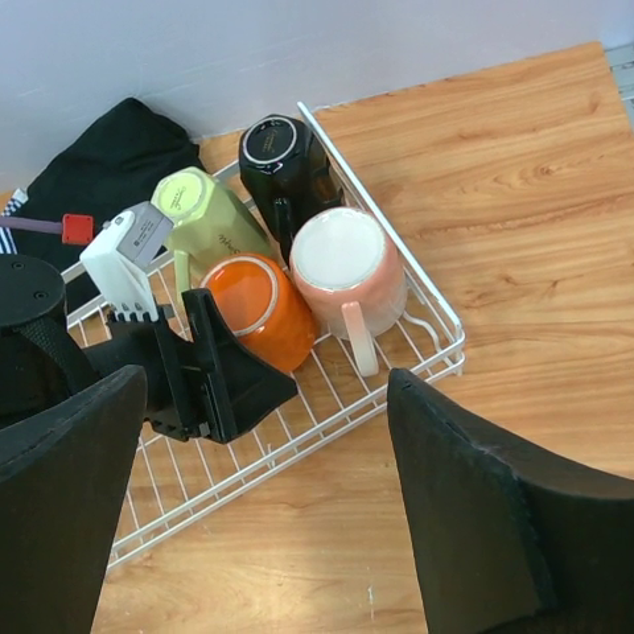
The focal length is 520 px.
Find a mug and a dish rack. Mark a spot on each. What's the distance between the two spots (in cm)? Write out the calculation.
Mug: at (348, 271), depth ≈ 38.3 cm
Dish rack: at (180, 481), depth ≈ 50.2 cm
Offset across the image ≈ 24.7 cm
Depth offset = 50.2 - 38.3 = 11.9 cm
Straight-line distance = √(offset across the image² + depth offset²) = √(24.7² + 11.9²) = 27.4 cm
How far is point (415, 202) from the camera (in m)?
0.541
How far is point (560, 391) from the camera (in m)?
0.431
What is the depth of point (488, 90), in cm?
56.6
